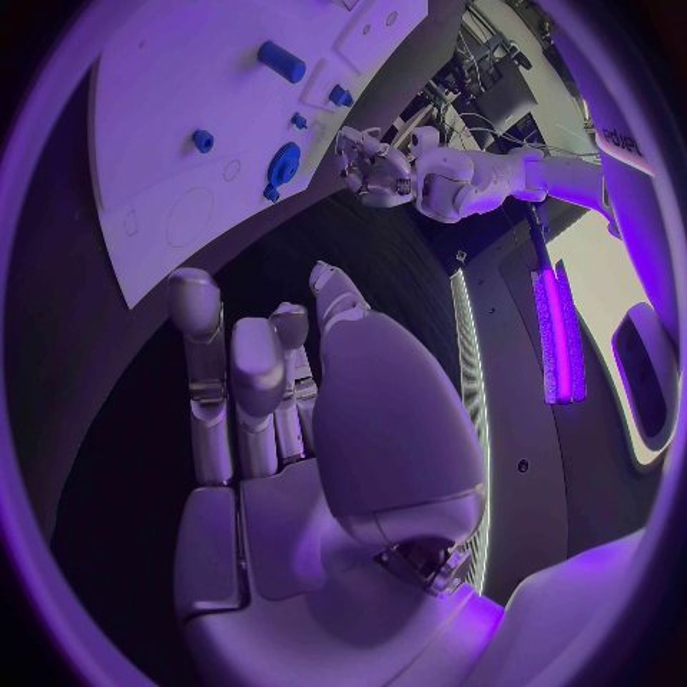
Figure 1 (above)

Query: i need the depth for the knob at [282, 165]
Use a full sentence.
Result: The knob at [282, 165] sits 226 mm from the camera.
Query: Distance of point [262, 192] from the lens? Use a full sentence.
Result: Point [262, 192] sits 253 mm from the camera.
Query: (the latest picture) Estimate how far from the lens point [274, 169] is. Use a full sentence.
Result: The camera sees point [274, 169] at a depth of 219 mm.
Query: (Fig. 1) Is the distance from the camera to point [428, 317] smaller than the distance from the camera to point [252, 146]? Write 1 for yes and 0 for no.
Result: 0
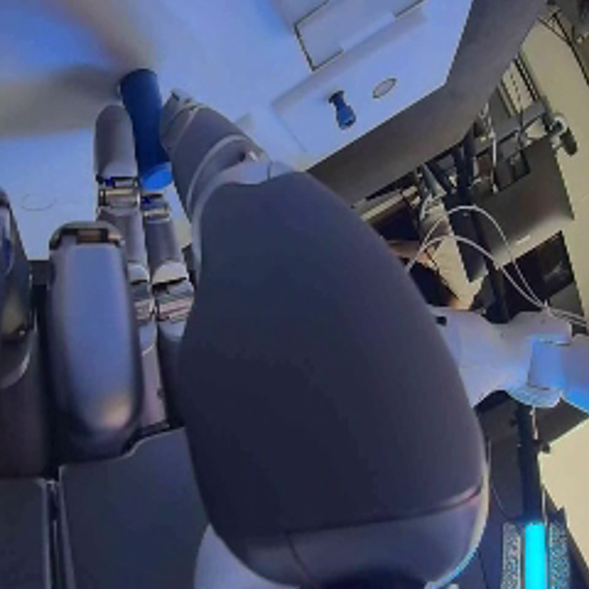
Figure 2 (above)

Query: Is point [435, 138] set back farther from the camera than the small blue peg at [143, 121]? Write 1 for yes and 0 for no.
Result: 1
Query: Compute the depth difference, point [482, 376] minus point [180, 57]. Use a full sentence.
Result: The depth gap between point [180, 57] and the farther point [482, 376] is 256 mm.
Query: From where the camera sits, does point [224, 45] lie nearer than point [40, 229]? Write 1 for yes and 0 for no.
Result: 1
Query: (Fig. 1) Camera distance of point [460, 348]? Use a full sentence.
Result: By my estimate, point [460, 348] is 2309 mm from the camera.
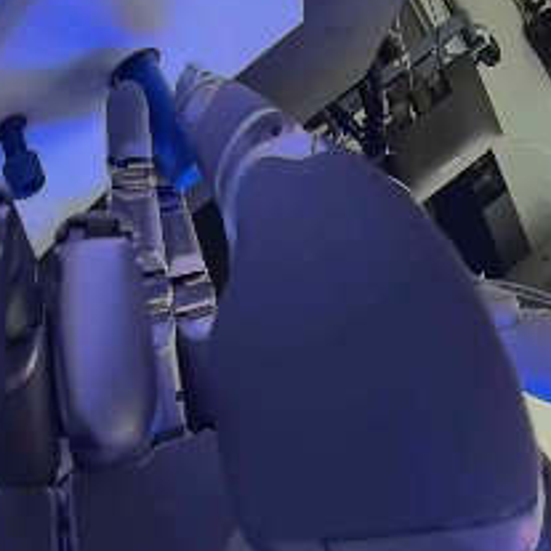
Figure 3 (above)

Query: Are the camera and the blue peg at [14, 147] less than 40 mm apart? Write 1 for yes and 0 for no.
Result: 0
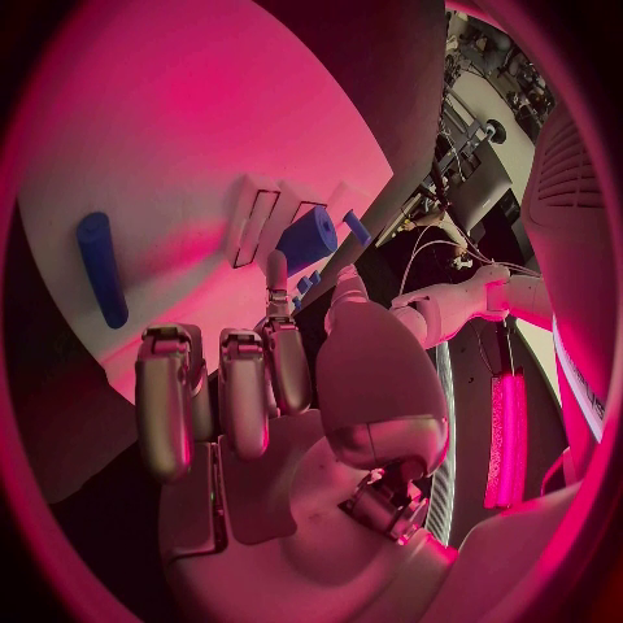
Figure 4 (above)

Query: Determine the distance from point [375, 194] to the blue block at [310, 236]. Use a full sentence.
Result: Point [375, 194] and the blue block at [310, 236] sit about 223 mm from each other.
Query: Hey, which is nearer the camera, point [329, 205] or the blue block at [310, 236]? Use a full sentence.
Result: In this photo, of point [329, 205] and the blue block at [310, 236], the one closer to the camera is the blue block at [310, 236].
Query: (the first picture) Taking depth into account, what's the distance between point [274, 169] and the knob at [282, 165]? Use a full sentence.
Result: distance from point [274, 169] to the knob at [282, 165] is roughly 16 mm
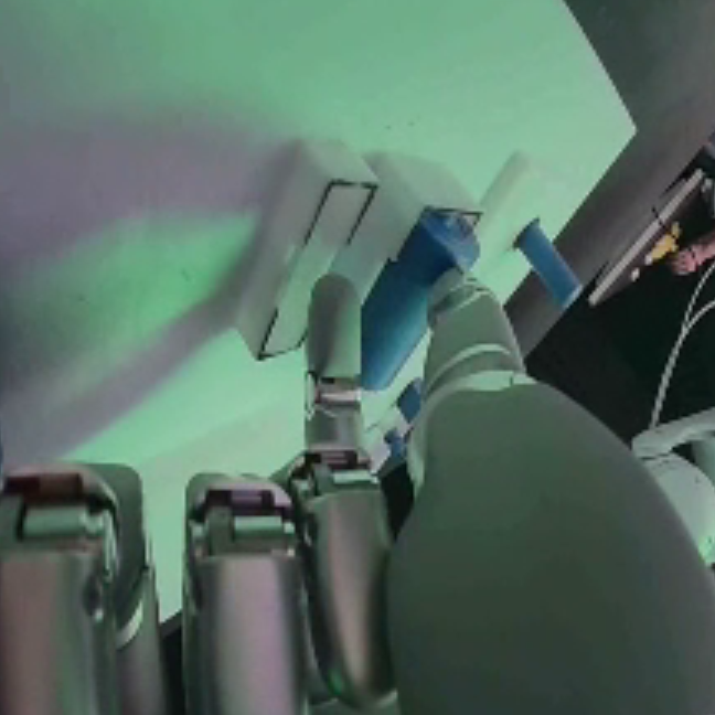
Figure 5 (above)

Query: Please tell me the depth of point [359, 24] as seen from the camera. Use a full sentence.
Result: Relative to the camera, point [359, 24] sits at a depth of 93 mm.
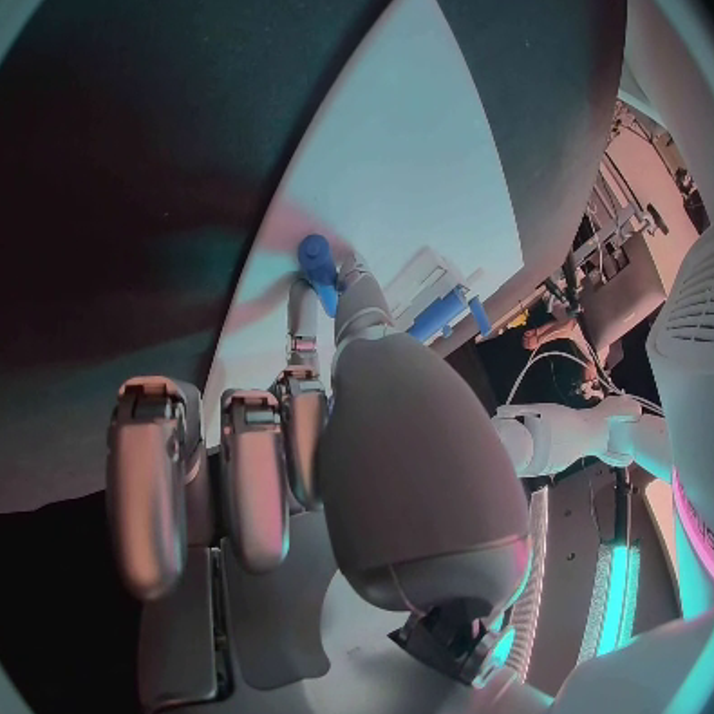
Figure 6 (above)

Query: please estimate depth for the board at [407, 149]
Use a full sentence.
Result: The image puts the board at [407, 149] at a depth of 86 mm.
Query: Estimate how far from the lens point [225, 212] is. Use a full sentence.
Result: Point [225, 212] lies at roughly 74 mm from the camera.
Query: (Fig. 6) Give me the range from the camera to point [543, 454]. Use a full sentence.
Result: The distance between the lens and point [543, 454] is 337 mm.
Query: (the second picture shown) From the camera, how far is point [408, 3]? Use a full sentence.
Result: In camera coordinates, point [408, 3] has a depth of 132 mm.
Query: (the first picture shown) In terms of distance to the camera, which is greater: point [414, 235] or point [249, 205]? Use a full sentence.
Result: Measured from the camera, the farther of point [414, 235] and point [249, 205] is point [414, 235].
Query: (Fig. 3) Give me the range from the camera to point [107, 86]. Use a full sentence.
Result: Along the camera's viewing axis, point [107, 86] is 122 mm out.
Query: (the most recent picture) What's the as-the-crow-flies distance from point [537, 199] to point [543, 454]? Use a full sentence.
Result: The Euclidean distance from point [537, 199] to point [543, 454] measures 334 mm.
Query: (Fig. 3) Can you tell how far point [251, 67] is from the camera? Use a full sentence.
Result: Seen from the camera, point [251, 67] lies at a depth of 227 mm.
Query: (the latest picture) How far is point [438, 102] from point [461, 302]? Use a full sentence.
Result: The actual distance between point [438, 102] and point [461, 302] is close to 135 mm.
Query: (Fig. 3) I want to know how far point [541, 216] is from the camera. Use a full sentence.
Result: From where the picture was taken, point [541, 216] is about 2739 mm away.
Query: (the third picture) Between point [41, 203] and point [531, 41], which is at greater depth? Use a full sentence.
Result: Between point [41, 203] and point [531, 41], the greater distance from the camera belongs to point [531, 41].
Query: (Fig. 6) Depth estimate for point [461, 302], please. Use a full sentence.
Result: Point [461, 302] lies at roughly 188 mm from the camera.
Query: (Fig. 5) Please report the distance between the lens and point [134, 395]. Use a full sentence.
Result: The range from the camera to point [134, 395] is 127 mm.
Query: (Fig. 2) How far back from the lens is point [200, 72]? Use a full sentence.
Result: Measured from the camera, point [200, 72] is 142 mm away.
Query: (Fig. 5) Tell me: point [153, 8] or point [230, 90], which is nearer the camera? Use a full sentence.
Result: Of the two, point [153, 8] and point [230, 90], the one nearest the camera is point [153, 8].
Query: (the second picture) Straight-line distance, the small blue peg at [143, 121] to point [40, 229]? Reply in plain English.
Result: Straight-line distance, the small blue peg at [143, 121] to point [40, 229]: 149 mm.
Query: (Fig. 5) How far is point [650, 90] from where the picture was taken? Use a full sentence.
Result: Looking through the camera, point [650, 90] is about 238 mm away.
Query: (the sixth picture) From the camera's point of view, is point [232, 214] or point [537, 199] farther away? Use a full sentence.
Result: Of point [537, 199] and point [232, 214], the one farther from the camera is point [537, 199].
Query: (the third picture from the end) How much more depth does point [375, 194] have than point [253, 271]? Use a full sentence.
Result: Point [375, 194] is more remote from the camera than point [253, 271] by 89 mm.
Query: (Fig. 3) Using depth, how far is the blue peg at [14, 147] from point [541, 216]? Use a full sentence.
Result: In the real scene, the blue peg at [14, 147] and point [541, 216] are separated by 3658 mm, point to point.
